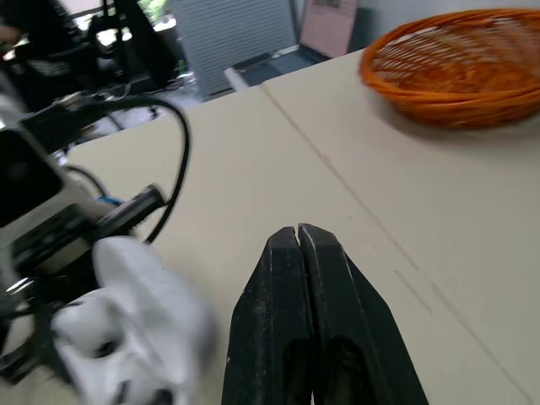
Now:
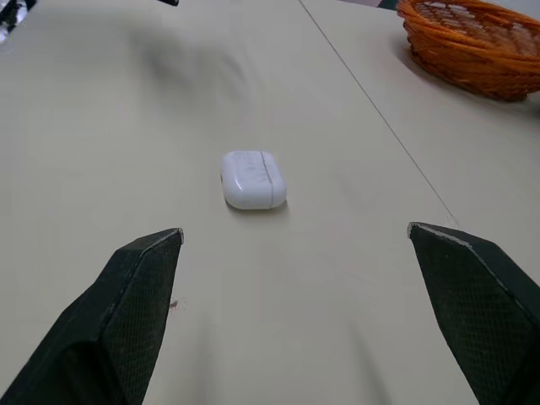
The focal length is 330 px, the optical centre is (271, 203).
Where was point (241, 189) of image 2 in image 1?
out of view
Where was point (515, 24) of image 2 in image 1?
[499, 20]
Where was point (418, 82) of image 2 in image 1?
[411, 144]
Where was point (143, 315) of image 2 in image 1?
on the gripper
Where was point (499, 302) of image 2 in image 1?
on the gripper
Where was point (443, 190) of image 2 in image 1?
[478, 312]
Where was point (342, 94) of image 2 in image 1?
[333, 210]
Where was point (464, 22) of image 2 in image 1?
[439, 41]
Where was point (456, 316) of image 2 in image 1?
on the gripper
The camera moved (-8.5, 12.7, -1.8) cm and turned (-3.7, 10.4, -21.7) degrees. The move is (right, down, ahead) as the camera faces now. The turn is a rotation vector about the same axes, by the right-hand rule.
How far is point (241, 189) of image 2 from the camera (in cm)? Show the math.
Same point in image 1: out of view, so can't triangulate
Depth ≈ 22.6 cm
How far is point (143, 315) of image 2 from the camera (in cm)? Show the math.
Same point in image 1: it moves with the camera, so can't triangulate
Depth ≈ 7.2 cm
